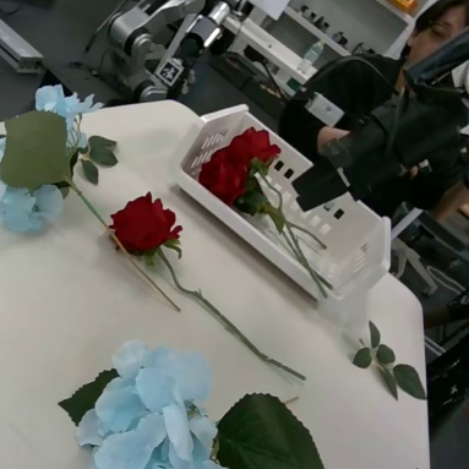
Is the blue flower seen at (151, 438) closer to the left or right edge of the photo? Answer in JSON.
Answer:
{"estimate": "left"}
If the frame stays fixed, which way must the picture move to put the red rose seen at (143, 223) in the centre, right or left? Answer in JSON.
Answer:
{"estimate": "right"}
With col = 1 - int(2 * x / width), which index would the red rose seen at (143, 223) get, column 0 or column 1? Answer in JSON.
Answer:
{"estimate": "column 1"}
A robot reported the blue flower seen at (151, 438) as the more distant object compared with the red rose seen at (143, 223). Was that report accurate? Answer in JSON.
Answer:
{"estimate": "no"}
